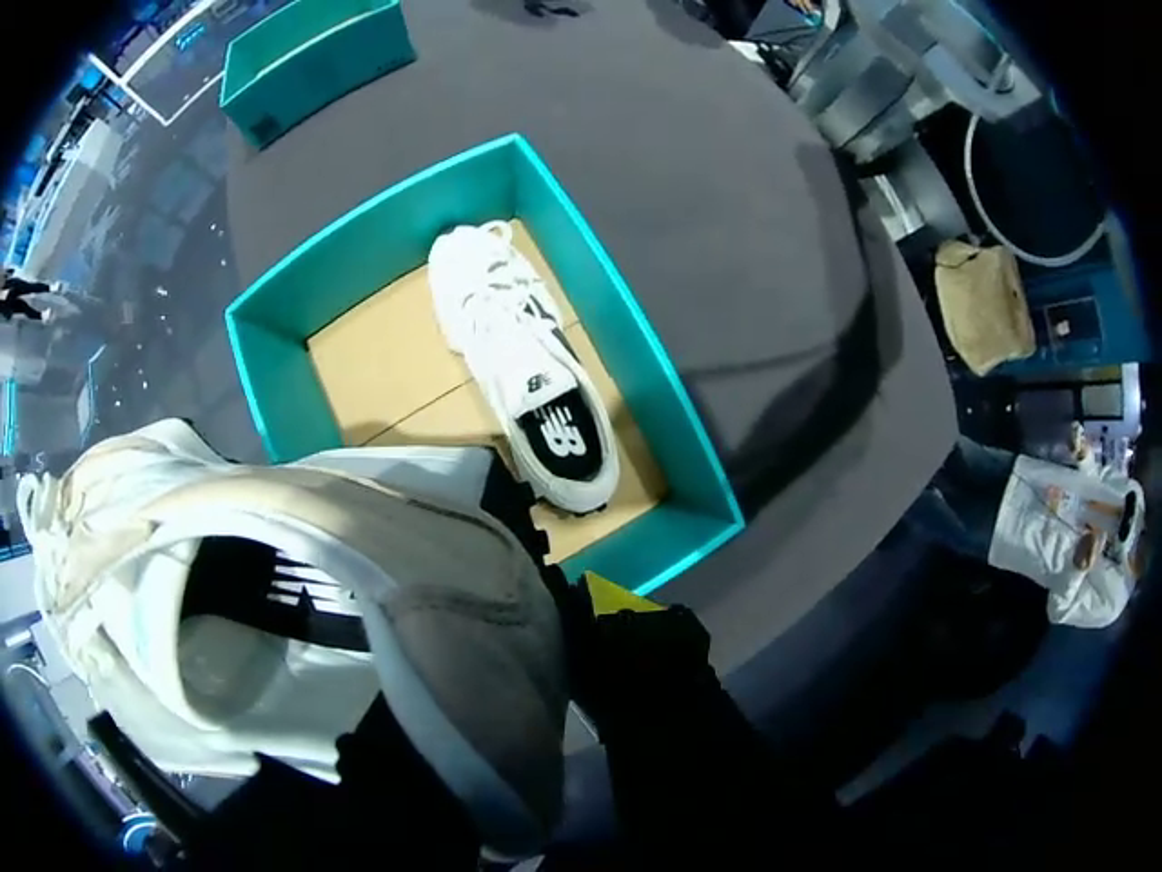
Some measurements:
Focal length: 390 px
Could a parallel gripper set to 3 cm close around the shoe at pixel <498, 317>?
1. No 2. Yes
1
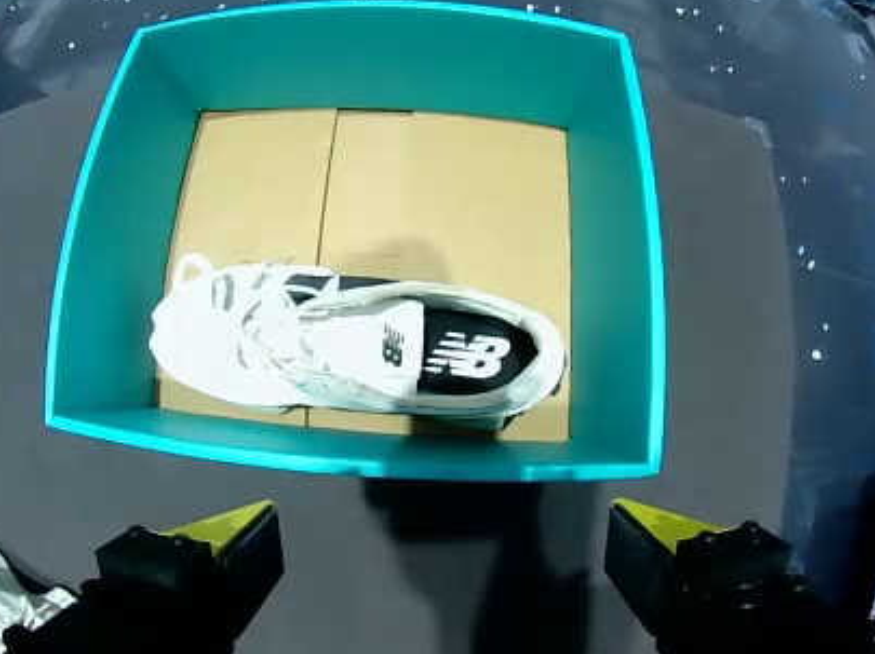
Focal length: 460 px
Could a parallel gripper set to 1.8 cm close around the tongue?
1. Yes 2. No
2
